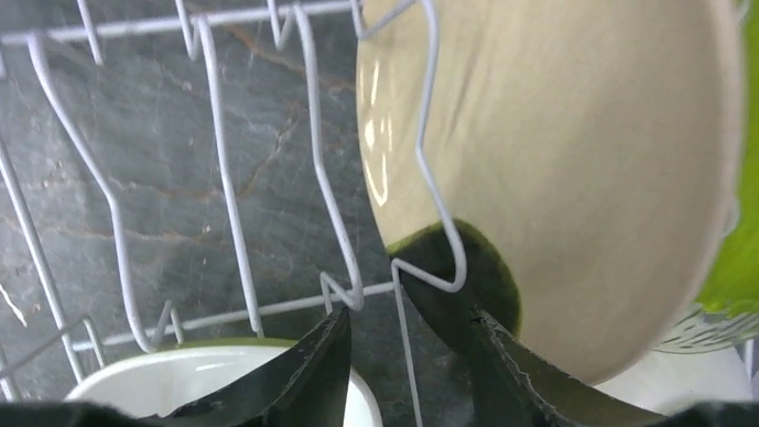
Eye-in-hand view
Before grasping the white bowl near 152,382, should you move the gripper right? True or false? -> False
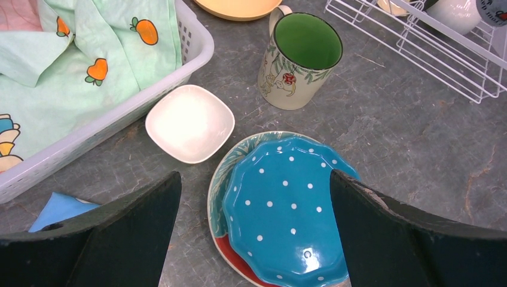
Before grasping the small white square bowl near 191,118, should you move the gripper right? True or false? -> False
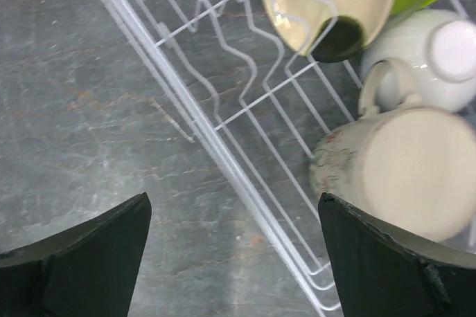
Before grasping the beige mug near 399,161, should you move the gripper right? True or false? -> True
